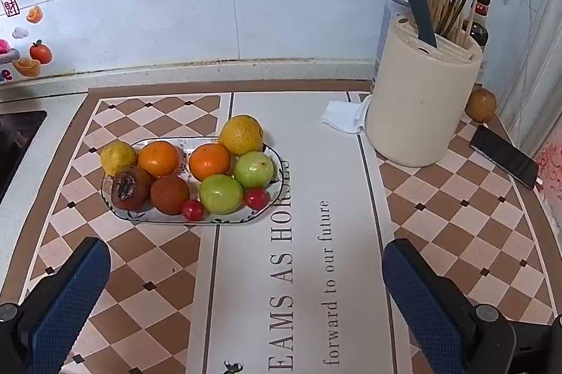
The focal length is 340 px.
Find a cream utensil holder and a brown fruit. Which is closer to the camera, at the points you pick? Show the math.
Cream utensil holder: pixel (425, 85), depth ~ 40.3 cm
Brown fruit: pixel (169, 191), depth ~ 44.5 cm
Comparison: 40.3 < 44.5
Closer: cream utensil holder
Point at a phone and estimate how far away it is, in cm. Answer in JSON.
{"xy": [485, 142], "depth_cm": 52.4}
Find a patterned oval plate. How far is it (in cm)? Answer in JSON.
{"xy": [185, 144], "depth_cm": 55.1}
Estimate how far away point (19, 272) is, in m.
0.418
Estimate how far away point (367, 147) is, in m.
0.549
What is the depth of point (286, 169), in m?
0.529
